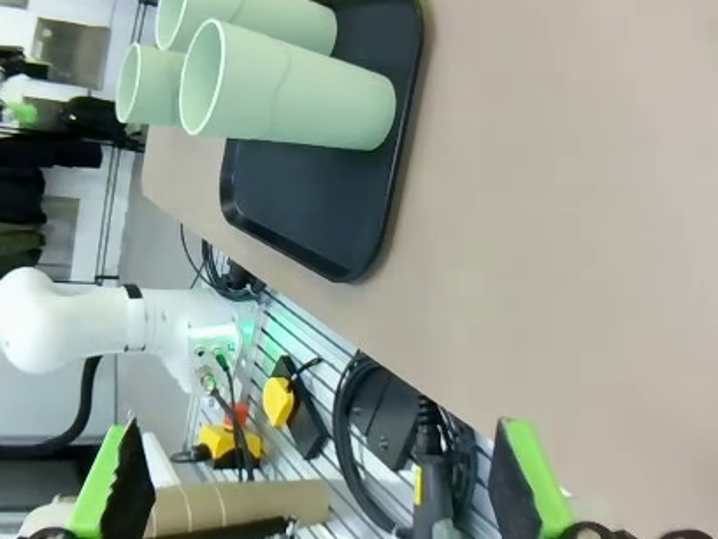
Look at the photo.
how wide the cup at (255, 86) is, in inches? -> 2.9 inches
